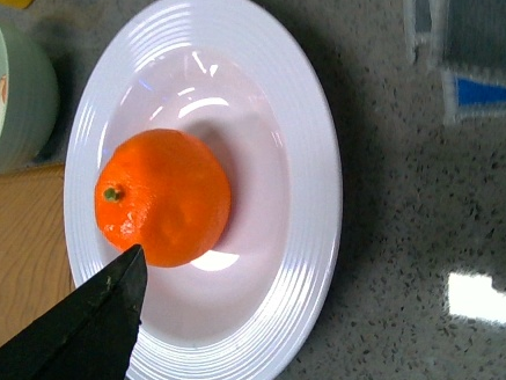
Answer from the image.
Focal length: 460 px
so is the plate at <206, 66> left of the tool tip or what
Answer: Yes.
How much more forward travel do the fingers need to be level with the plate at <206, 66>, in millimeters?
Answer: Approx. 176 millimeters.
